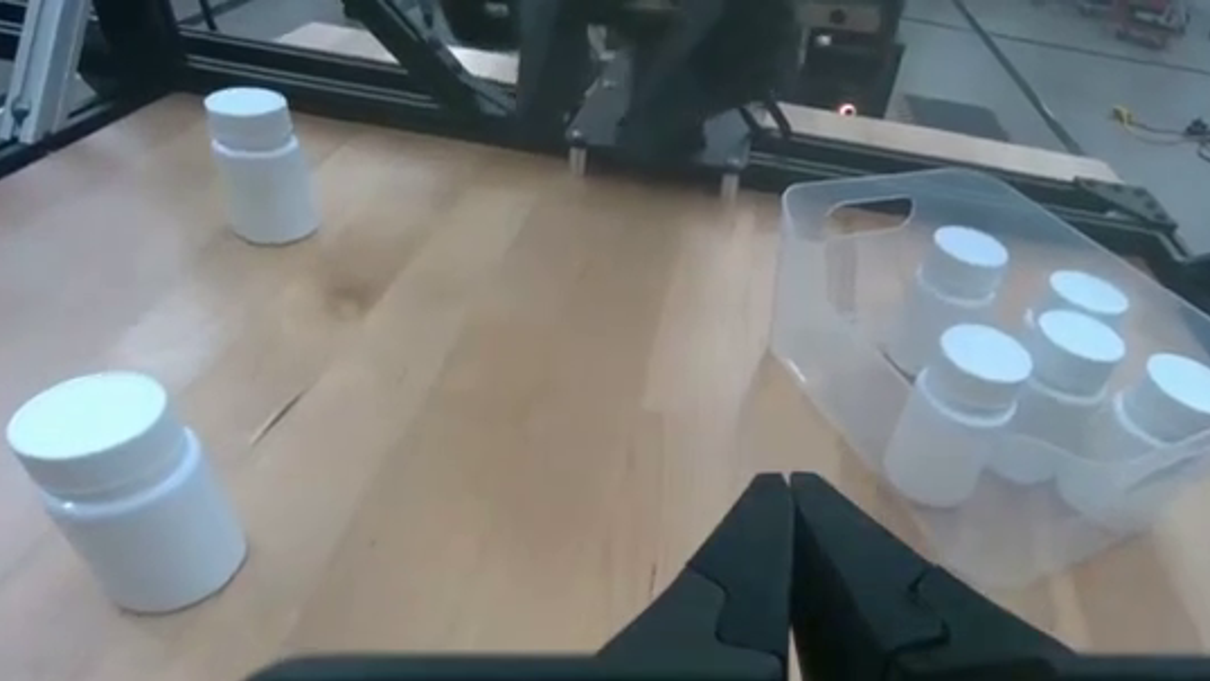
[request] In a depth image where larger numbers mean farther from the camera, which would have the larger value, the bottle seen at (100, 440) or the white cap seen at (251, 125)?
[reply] The white cap.
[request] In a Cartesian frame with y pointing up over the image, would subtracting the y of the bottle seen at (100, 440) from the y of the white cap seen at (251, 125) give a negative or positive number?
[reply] Positive.
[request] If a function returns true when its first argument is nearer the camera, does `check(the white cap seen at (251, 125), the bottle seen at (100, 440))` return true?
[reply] No.
